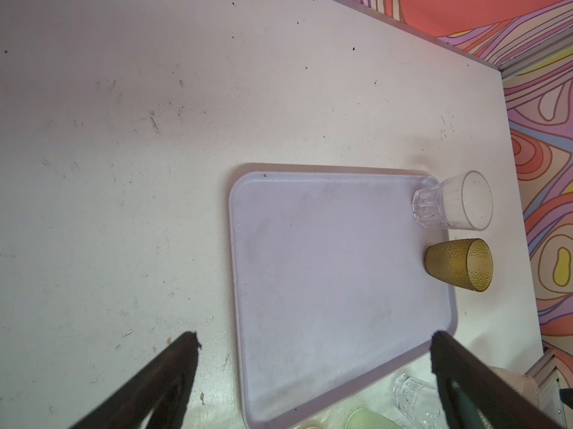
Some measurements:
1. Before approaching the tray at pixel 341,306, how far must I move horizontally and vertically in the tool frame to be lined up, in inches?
right by 1.5 in; down by 6.5 in
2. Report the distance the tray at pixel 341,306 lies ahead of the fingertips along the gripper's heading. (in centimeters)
approx. 17.2 cm
